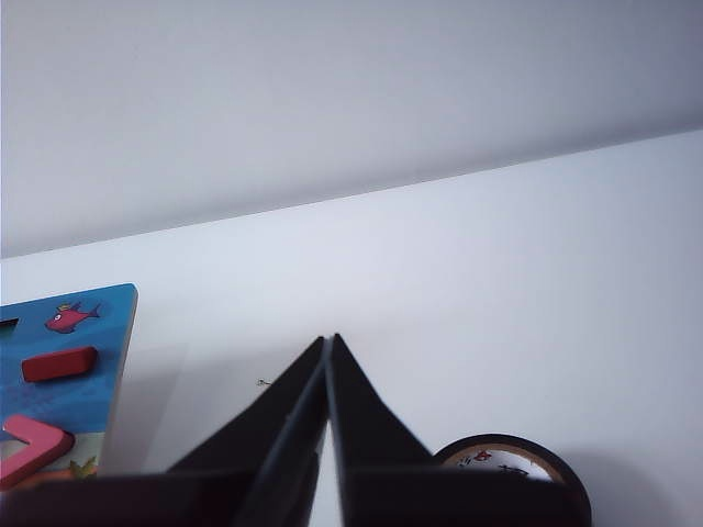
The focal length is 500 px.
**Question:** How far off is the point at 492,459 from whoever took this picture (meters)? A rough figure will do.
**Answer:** Approximately 0.22 m.

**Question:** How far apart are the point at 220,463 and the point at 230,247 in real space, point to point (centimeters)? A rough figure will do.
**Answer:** Approximately 44 cm.

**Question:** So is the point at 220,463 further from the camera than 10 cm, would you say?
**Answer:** Nope.

